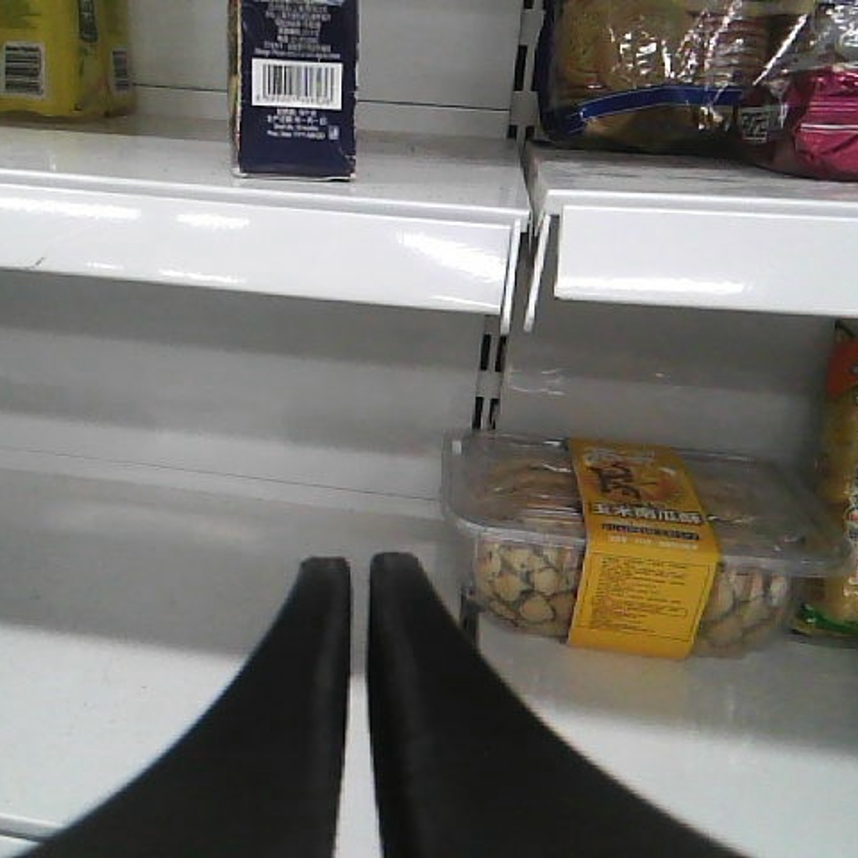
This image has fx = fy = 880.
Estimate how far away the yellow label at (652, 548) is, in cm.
48.7
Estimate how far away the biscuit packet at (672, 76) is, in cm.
47.3
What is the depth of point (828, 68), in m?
0.333
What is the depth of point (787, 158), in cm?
36.0
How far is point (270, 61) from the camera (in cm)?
31.0
